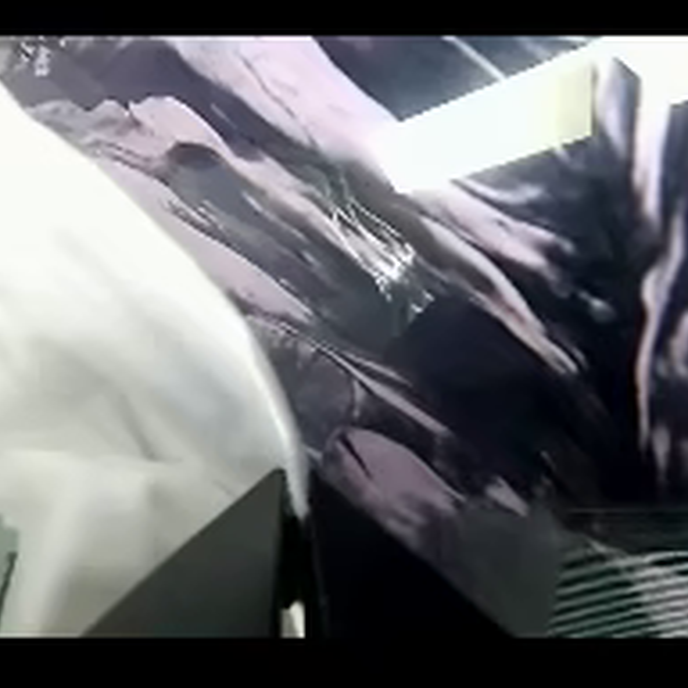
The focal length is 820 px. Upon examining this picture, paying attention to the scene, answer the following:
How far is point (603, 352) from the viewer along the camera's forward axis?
0.406ft

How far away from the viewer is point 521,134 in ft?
0.37

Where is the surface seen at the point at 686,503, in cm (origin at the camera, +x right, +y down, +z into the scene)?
(5.2, 2.5, 13.0)

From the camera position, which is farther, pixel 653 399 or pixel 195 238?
pixel 195 238

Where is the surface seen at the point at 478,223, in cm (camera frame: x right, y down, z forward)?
(2.0, -1.8, 12.4)

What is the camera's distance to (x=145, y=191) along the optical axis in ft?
0.54

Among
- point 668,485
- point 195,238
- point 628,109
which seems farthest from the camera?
point 195,238

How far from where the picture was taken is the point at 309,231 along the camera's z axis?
14.5 centimetres

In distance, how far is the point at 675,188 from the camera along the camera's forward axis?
10.5 cm

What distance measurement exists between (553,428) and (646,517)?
2.0cm

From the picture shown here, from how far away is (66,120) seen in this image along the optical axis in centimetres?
16.6

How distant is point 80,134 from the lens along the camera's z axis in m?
0.17

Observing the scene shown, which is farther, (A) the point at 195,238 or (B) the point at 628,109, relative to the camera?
(A) the point at 195,238

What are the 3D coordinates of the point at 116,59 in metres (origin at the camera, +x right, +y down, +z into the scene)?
(-0.042, -0.052, 0.150)

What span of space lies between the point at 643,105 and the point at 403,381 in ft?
0.21

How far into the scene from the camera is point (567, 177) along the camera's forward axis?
11.2cm

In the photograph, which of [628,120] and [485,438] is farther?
[485,438]

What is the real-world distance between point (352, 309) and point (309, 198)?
2.1 cm

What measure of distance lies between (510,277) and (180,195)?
0.223ft

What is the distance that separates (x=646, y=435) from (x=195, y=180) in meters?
0.09

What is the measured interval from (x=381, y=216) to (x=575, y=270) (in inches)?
1.25

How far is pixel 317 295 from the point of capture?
0.15 m

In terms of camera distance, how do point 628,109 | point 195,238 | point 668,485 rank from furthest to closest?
point 195,238 > point 668,485 > point 628,109
